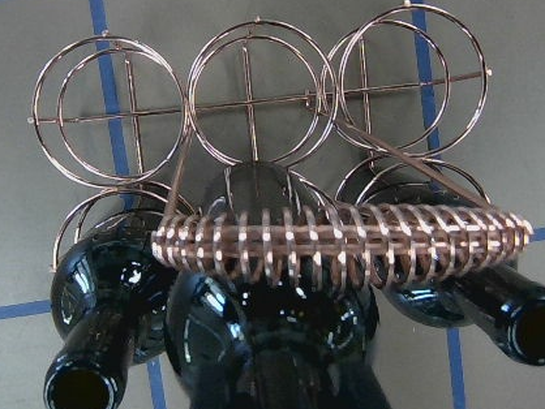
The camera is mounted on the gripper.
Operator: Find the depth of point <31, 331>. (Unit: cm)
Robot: 46.4 cm
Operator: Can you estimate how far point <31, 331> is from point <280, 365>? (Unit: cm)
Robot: 36.9 cm
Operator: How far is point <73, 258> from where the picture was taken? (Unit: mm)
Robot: 293 mm
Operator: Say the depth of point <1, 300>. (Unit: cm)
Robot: 45.8 cm
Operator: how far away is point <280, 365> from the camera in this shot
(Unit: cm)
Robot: 15.2 cm
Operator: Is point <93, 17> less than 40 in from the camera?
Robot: yes
